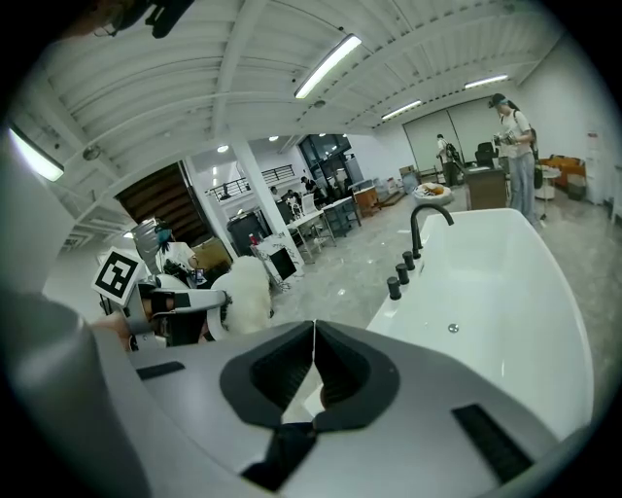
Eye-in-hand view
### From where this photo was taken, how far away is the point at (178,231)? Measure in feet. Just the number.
9.1

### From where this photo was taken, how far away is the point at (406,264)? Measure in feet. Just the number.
2.0

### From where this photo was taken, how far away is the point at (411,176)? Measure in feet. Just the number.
13.8

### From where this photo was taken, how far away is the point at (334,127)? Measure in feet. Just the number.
11.2

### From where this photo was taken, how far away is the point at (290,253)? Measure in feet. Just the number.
7.2

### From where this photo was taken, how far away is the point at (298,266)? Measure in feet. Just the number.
7.5

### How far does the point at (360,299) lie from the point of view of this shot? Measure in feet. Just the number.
4.6

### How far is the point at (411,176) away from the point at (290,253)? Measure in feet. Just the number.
16.3

